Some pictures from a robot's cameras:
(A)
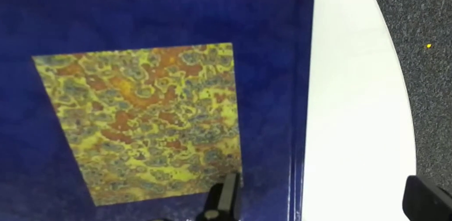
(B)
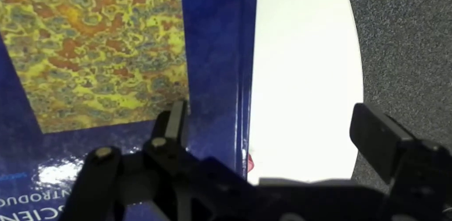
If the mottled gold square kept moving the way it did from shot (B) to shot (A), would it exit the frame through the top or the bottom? the bottom
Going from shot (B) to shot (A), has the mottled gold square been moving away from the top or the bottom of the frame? the top
